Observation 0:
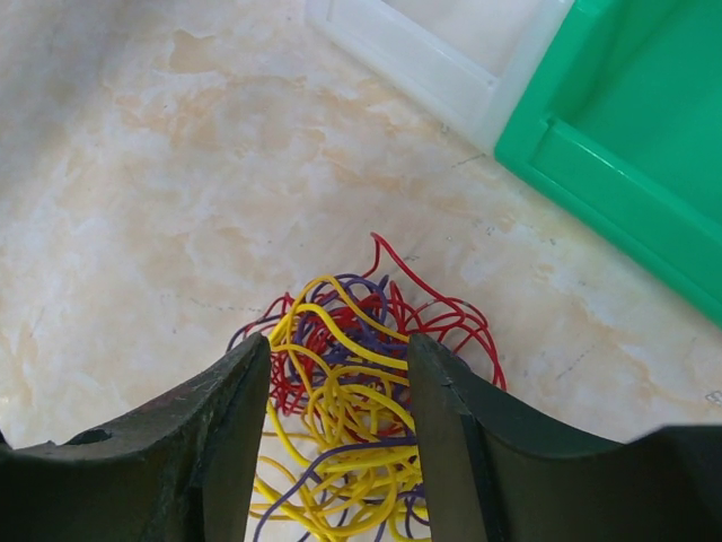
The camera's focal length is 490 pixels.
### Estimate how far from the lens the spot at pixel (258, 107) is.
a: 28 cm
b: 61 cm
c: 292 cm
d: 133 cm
a: 28 cm

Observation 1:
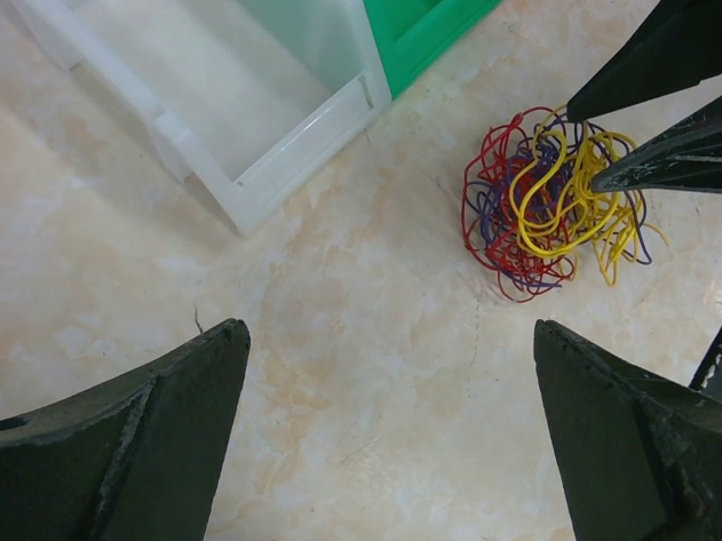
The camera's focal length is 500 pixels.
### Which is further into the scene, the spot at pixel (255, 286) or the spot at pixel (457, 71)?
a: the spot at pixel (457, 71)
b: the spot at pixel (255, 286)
a: the spot at pixel (457, 71)

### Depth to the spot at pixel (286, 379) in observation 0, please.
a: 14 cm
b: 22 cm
b: 22 cm

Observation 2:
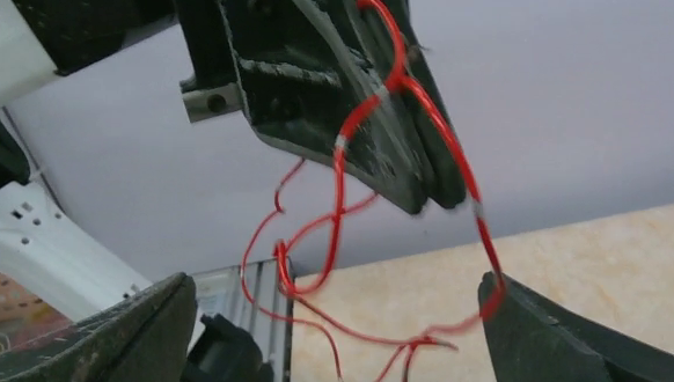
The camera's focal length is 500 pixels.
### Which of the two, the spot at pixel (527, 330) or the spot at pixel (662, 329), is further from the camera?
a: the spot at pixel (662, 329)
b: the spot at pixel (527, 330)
a: the spot at pixel (662, 329)

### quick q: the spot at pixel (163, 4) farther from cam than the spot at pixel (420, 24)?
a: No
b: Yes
a: No

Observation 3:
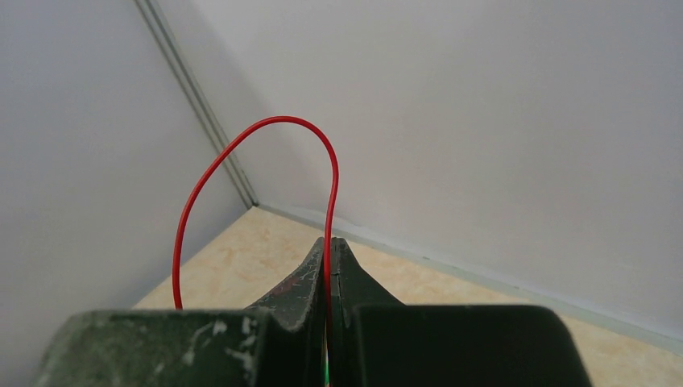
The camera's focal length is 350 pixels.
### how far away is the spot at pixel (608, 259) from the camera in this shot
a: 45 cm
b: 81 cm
a: 45 cm

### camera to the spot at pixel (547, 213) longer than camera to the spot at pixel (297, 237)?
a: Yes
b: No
b: No

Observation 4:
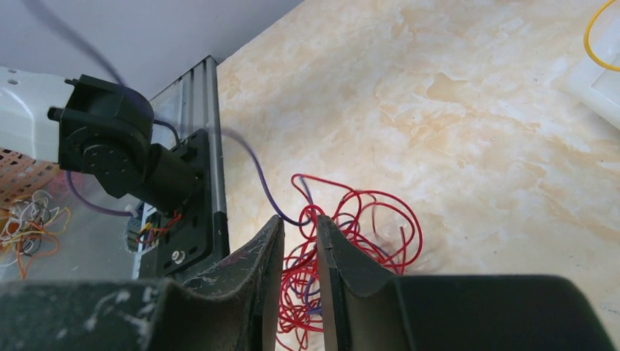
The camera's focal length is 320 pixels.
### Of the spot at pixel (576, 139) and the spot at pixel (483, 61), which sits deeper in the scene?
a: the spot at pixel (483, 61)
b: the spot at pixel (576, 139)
a: the spot at pixel (483, 61)

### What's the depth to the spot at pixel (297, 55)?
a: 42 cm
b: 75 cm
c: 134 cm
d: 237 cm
a: 42 cm

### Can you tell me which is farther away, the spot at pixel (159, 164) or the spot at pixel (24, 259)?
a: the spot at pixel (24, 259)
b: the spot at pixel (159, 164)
a: the spot at pixel (24, 259)

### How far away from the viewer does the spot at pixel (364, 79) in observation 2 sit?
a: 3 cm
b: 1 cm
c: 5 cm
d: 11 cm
d: 11 cm

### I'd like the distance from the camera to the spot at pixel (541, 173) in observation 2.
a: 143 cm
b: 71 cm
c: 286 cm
b: 71 cm

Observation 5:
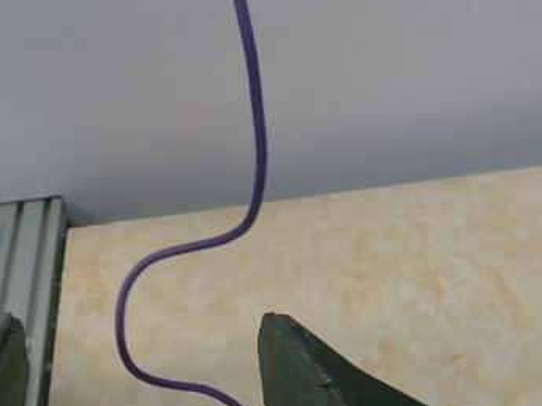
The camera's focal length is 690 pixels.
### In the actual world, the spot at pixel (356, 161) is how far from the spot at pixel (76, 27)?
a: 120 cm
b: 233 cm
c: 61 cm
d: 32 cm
d: 32 cm

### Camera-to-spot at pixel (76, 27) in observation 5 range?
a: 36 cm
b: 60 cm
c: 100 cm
b: 60 cm

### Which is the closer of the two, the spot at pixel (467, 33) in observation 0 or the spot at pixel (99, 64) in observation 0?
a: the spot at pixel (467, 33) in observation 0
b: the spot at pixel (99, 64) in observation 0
a: the spot at pixel (467, 33) in observation 0

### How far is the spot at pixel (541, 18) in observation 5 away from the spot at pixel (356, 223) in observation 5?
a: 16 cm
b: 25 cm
b: 25 cm

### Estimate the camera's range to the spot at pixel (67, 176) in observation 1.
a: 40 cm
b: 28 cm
b: 28 cm

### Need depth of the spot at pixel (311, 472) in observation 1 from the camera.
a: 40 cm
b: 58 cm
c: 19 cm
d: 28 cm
d: 28 cm

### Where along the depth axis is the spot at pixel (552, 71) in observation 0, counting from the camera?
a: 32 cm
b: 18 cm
b: 18 cm

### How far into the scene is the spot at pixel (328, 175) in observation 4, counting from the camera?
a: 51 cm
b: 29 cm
b: 29 cm

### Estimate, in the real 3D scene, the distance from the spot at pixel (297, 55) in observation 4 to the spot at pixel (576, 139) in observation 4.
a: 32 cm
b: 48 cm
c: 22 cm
a: 32 cm

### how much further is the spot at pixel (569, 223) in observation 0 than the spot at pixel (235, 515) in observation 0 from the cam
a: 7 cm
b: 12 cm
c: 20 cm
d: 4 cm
b: 12 cm

